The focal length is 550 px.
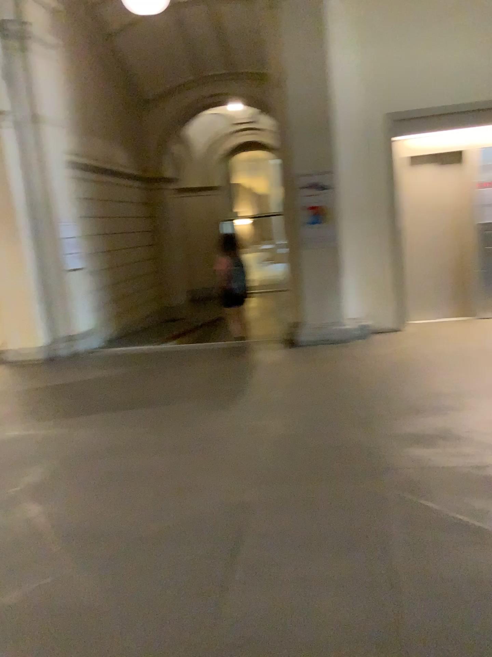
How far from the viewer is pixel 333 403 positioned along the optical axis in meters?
4.58

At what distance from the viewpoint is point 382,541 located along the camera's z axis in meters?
2.59

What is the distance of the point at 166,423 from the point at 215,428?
474 mm

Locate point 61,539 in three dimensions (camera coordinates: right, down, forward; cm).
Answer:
(-97, 115, 289)

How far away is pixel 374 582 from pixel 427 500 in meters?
0.75

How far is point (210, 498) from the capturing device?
318 cm

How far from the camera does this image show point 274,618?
217 centimetres

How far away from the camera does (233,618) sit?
7.19ft

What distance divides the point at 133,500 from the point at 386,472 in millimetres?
1522

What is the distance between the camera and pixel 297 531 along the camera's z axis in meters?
2.75

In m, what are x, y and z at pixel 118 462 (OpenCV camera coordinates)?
(-0.89, 0.98, 3.82)

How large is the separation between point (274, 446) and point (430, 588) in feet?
5.52

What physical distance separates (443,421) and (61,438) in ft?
9.75

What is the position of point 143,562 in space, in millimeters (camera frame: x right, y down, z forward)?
(-487, 1155, 2621)

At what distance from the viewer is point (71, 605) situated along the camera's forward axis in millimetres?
2359

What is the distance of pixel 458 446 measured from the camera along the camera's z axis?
352 centimetres

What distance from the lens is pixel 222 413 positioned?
466 centimetres
